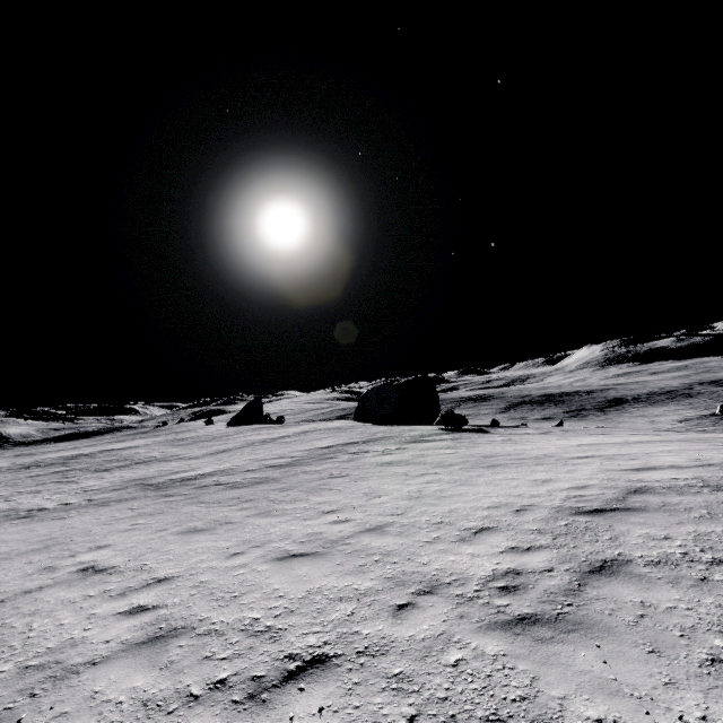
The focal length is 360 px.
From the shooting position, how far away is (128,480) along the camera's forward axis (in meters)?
21.9

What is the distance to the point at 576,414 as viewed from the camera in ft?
220

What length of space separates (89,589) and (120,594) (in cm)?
97

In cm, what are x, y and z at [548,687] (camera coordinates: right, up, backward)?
(156, -273, -303)

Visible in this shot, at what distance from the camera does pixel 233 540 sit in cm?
809

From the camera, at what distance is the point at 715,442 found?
46.7ft

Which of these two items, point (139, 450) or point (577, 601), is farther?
point (139, 450)

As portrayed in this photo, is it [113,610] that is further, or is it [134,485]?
[134,485]

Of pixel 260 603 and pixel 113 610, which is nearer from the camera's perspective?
pixel 260 603

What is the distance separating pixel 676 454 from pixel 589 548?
8887 mm

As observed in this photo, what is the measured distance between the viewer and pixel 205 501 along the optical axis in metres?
13.0

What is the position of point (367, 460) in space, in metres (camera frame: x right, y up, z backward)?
(0.29, -4.66, -17.05)

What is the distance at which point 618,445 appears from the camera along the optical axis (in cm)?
1497

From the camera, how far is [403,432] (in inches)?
1123

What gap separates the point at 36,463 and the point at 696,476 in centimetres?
5768

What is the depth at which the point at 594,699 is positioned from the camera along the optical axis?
285 cm

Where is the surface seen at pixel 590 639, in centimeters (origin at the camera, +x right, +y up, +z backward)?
(223, -271, -352)

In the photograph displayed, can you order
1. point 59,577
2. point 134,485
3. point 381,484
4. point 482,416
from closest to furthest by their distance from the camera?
point 59,577 → point 381,484 → point 134,485 → point 482,416

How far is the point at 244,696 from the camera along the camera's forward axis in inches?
132

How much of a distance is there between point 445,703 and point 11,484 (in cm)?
3799

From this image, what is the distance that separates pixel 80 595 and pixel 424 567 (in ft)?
19.3

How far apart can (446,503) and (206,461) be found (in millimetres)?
22049

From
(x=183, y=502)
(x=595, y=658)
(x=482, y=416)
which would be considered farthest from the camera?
(x=482, y=416)
